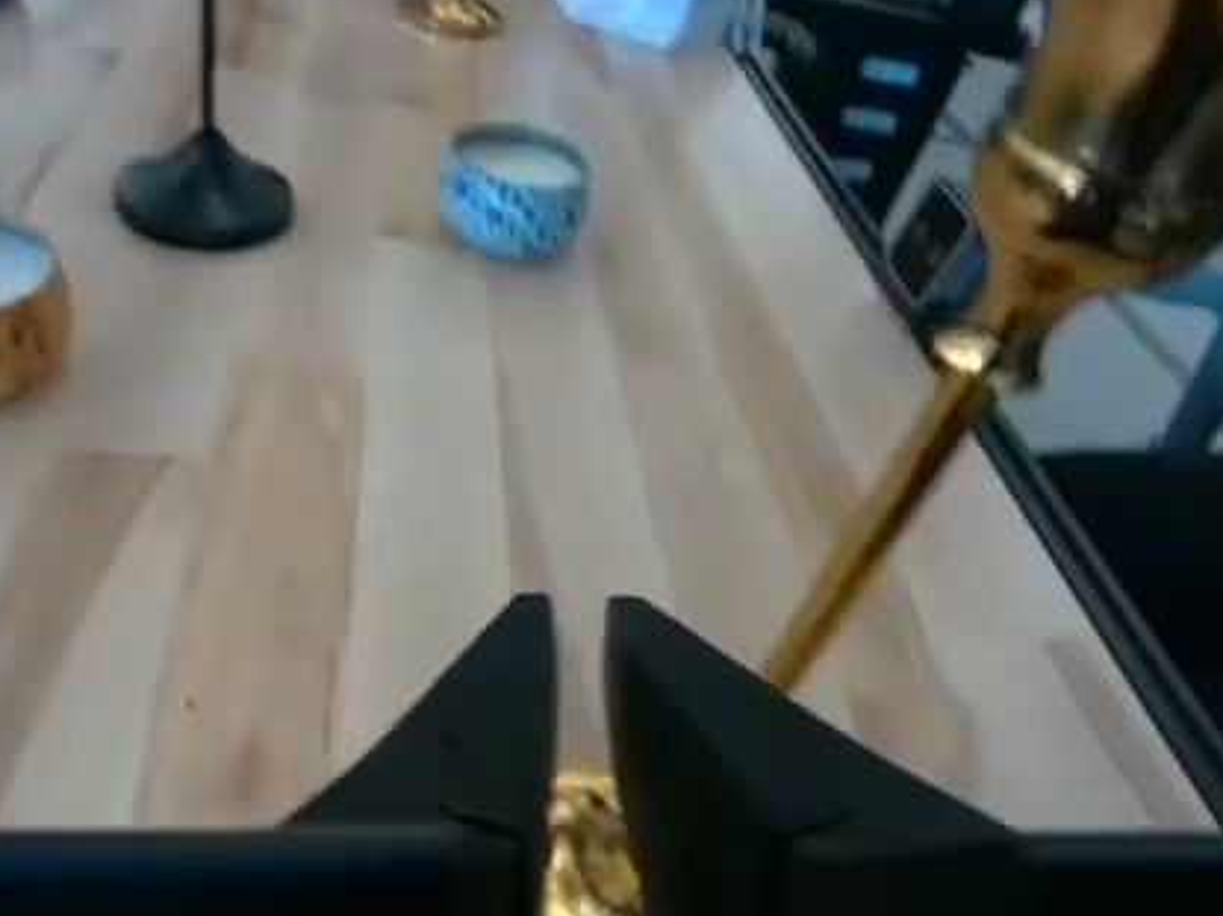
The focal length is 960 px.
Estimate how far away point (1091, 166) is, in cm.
8.1
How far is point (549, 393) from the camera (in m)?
0.341
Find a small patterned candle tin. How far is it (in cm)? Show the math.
Position in the image: (517, 175)
Endpoints: (442, 171), (583, 213)
Apparent span = √((583 − 442)² + (213 − 171)²) = 147 px
Real span ≈ 6.0 cm
Depth = focal length × real span ÷ apparent span = 960 × 6.0 ÷ 147 = 39.2 cm
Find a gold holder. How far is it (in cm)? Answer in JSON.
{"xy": [437, 7], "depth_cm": 58.8}
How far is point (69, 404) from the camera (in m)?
0.288
